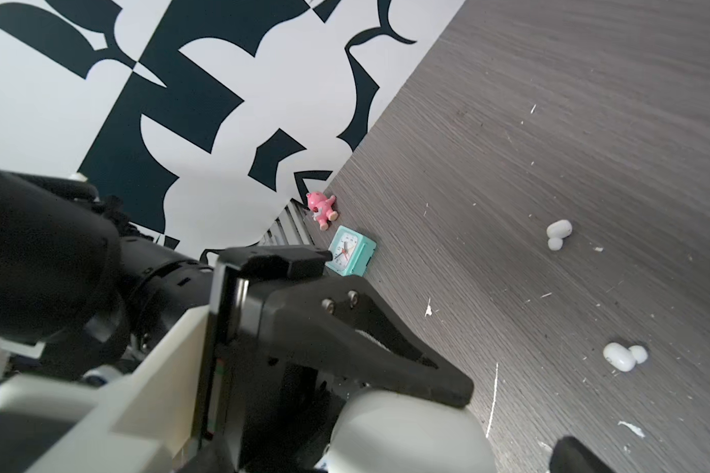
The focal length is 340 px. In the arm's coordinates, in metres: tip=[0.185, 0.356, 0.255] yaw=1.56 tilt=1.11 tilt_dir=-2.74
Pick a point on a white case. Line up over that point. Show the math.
White case: pixel (419, 471)
Spot straight below the gripper: (424, 455)
Gap right in the picture ≈ -0.003 m
Gap up in the picture ≈ -0.004 m
Picture right, in the arm's axes = (cos(yaw), sin(yaw)) = (cos(1.56), sin(1.56)) = (0.011, 1.000)
Picture up, in the arm's axes = (-sin(yaw), cos(yaw)) = (-1.000, 0.011)
Move = gap right * picture right + gap up * picture up = -0.003 * (0.011, 1.000) + (-0.004) * (-1.000, 0.011) = (0.004, -0.003) m
Goal = tip + move = (0.185, 0.356) + (0.004, -0.003) = (0.189, 0.353) m
Length of the move = sqrt(0.004^2 + (-0.003)^2) = 0.005 m
Lined up already (within 0.02 m)? 0.005 < 0.02, so yes
